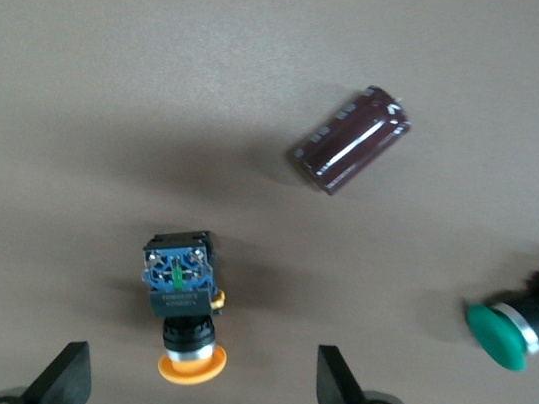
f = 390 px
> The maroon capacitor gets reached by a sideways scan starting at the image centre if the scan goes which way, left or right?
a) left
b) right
b
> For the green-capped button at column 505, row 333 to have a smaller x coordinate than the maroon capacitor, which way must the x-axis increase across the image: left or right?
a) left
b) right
a
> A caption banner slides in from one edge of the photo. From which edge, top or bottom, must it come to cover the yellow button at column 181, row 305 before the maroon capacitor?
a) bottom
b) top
a
